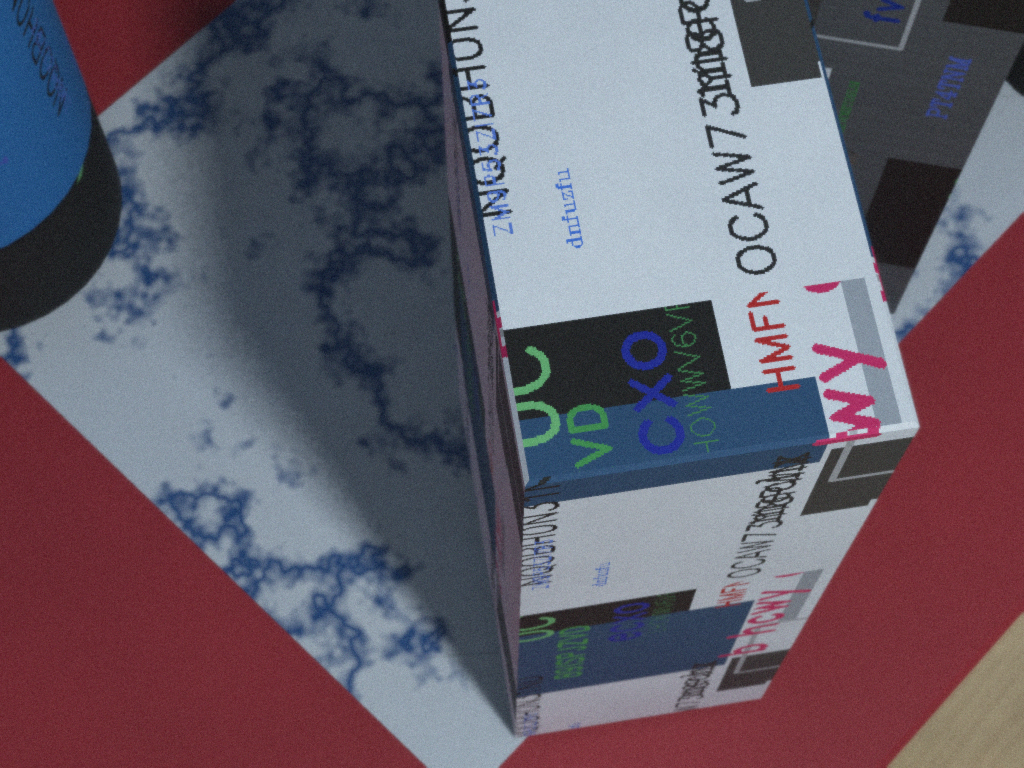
Looking at this photo, is the spot at pixel (114, 436) or the box seen at (659, 343) farther from where the picture was taken?
=> The spot at pixel (114, 436)
Along the viewing direction, how far away is the spot at pixel (528, 270)? I need it in centimetres.
=> 29.4cm
Which one's further back, the spot at pixel (147, 283) or the spot at pixel (976, 109)?
=> The spot at pixel (147, 283)
The spot at pixel (395, 714) or the spot at pixel (724, 612), farther from camera?
=> The spot at pixel (395, 714)
Find the distance between the spot at pixel (659, 434) and the camera. I need it in centimetres.
=> 28.3cm
